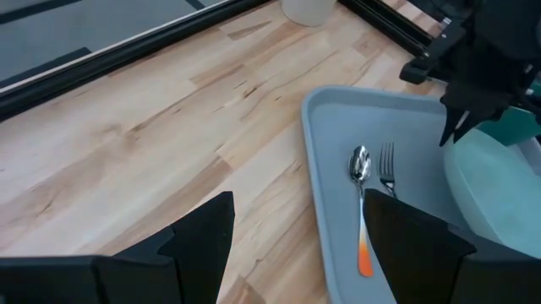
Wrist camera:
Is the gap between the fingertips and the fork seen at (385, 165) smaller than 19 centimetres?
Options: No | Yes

No

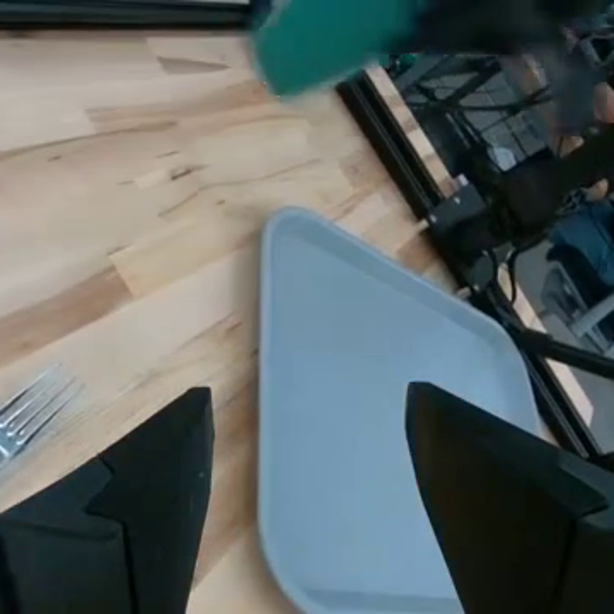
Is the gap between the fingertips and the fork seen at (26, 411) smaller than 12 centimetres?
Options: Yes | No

No

